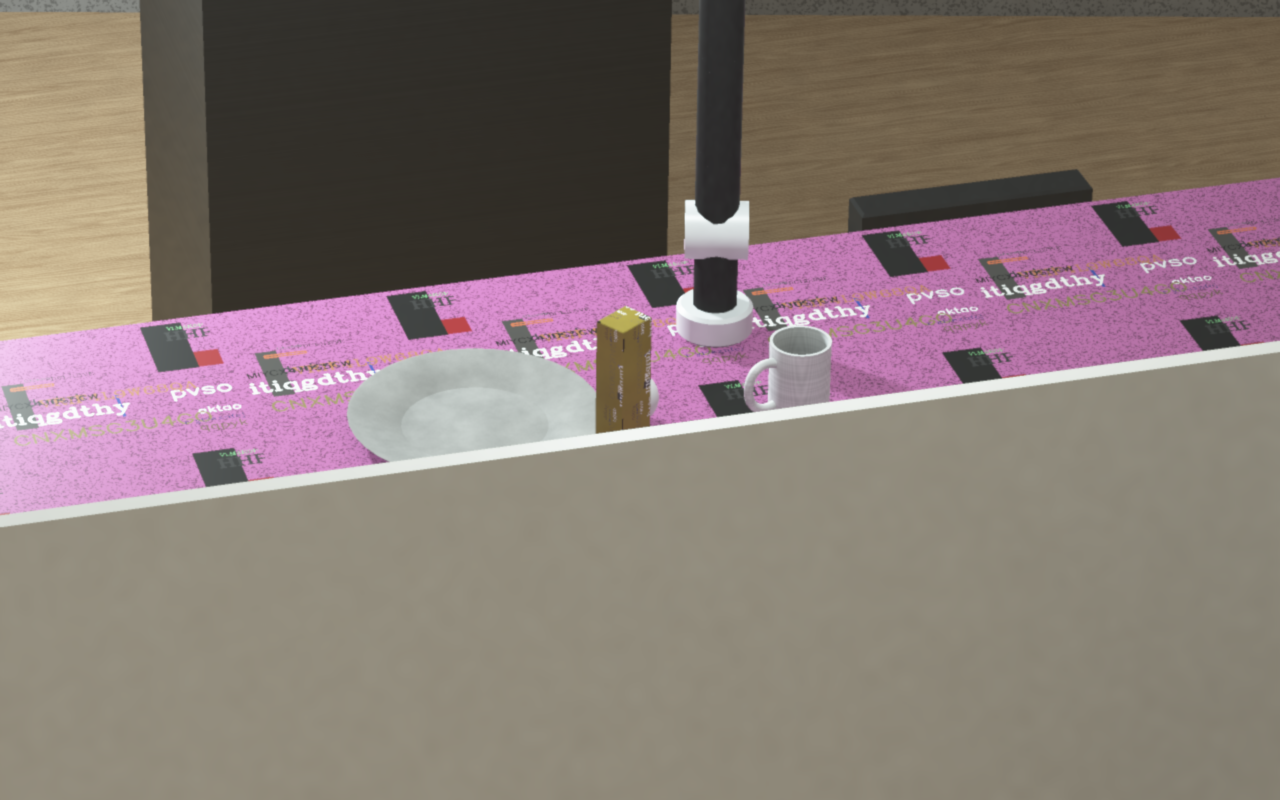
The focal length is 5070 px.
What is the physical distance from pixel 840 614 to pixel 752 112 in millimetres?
3148

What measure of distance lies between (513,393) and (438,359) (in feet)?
0.313

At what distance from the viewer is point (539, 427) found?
532.2cm

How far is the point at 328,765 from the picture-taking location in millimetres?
4776

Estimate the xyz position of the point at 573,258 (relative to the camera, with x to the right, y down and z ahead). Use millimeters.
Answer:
(-89, -190, 6796)

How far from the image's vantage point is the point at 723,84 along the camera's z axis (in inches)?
210.14

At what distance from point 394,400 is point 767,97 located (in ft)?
8.885

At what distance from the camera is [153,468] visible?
17.217ft

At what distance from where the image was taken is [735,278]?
17.941 feet

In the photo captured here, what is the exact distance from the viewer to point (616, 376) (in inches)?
203.46

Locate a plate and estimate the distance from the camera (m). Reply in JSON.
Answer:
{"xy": [468, 404], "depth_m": 5.361}

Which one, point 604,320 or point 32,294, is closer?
point 604,320

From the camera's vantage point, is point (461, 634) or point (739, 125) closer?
point (461, 634)

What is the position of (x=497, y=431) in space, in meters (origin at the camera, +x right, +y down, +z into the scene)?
(-0.149, 0.033, 5.314)

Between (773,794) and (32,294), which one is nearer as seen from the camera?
(773,794)

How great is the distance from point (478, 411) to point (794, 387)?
0.336 meters

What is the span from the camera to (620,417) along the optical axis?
518.8 cm

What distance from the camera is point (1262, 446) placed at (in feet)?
16.082
